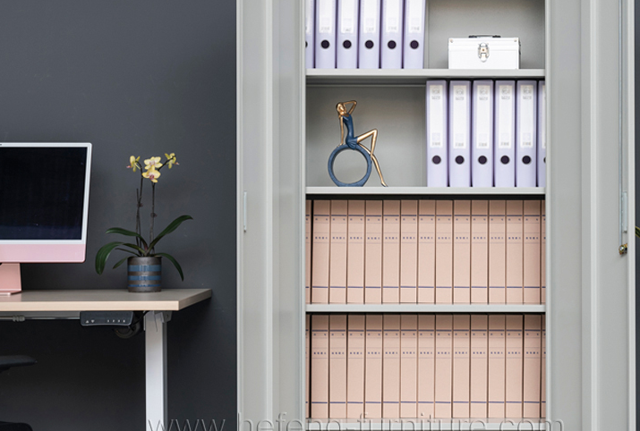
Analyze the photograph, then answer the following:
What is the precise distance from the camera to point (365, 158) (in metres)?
2.54

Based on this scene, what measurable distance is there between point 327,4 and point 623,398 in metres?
1.50

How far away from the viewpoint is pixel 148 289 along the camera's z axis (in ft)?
7.72

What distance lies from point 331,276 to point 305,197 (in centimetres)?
27

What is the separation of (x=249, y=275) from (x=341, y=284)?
0.37 metres

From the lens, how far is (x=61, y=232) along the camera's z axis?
7.85 feet

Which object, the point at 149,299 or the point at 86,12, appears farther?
the point at 86,12

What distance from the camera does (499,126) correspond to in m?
2.31

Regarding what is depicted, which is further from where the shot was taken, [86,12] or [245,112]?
[86,12]

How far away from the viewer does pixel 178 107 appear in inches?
104

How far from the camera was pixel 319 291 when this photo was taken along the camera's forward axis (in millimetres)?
2337

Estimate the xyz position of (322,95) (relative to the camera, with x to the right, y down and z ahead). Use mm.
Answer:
(11, -420, 2625)

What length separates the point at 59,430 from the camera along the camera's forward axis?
260 centimetres

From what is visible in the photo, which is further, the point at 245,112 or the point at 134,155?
the point at 134,155

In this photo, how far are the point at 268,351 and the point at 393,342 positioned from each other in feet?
1.45

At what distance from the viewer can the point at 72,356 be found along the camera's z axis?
261cm

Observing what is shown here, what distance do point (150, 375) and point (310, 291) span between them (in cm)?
56

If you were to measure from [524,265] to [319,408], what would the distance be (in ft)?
2.63

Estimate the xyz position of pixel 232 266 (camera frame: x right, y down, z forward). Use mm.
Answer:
(-307, 182, 2591)

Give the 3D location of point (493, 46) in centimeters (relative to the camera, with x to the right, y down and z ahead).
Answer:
(55, -53, 235)

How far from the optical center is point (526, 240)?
2.33m
